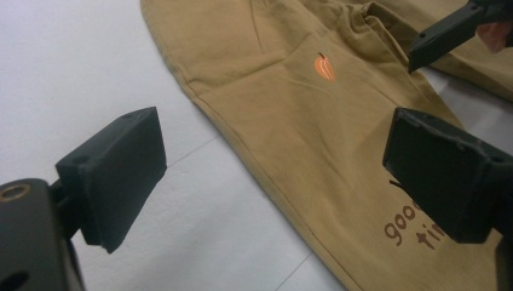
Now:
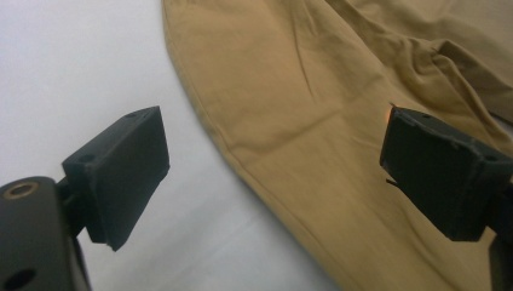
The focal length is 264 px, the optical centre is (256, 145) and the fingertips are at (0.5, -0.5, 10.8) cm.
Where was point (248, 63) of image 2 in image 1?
[208, 22]
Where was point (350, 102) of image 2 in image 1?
[290, 53]
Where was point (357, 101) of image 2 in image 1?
[295, 51]
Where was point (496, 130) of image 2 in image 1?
[414, 71]
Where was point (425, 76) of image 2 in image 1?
[360, 34]
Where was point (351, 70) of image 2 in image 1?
[292, 29]
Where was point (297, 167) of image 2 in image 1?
[244, 97]
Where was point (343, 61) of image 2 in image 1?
[286, 22]
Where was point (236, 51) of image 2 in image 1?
[198, 13]
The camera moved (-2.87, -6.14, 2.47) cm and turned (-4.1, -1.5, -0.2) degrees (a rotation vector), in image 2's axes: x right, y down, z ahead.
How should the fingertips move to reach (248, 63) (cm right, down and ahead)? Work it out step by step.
Same point in image 1: (208, 22)
Lens distortion: small
Corrected for the turn = (208, 22) rotated by (4.1, 1.5, 0.2) degrees = (214, -1)
Shift in y = -1 - 63 = -64 px
Pixels from centre = -1 - 145 = -146 px
Depth = (focal length · move down - pixels from centre · move ahead) / shift = (264 · (-6.14) - (-146) · 2.47) / (-64) = (-1620.96 - (-360.62)) / (-64) = -1260.34 / (-64) = 19.7 cm
Right of the camera = (x - centre x) · depth / focal length = (248 - 256) · 19.7 / 264 = -0.6 cm
Down from the camera = (y - centre y) · depth / focal length = (63 - 145) · 19.7 / 264 = -6.1 cm
Offset = (right, down, depth) - fingertips = (-0.6, -6.1, 19.7) - (0.5, -0.5, 10.8) = (-1.1, -5.6, 8.9) cm
Is that point where the fingertips would close? no
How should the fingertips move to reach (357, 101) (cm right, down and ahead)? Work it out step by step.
Same point in image 1: (295, 51)
Lens distortion: small
Corrected for the turn = (295, 51) rotated by (4.1, 1.5, 0.2) degrees = (304, 29)
Shift in y = 29 - 101 = -72 px
Pixels from centre = 29 - 145 = -116 px
Depth = (focal length · move down - pixels from centre · move ahead) / shift = (264 · (-6.14) - (-116) · 2.47) / (-72) = (-1620.96 - (-286.52)) / (-72) = -1334.44 / (-72) = 18.5 cm
Right of the camera = (x - centre x) · depth / focal length = (357 - 256) · 18.5 / 264 = 7.1 cm
Down from the camera = (y - centre y) · depth / focal length = (101 - 145) · 18.5 / 264 = -3.1 cm
Offset = (right, down, depth) - fingertips = (7.1, -3.1, 18.5) - (0.5, -0.5, 10.8) = (6.6, -2.6, 7.7) cm
Is that point where the fingertips would close? no
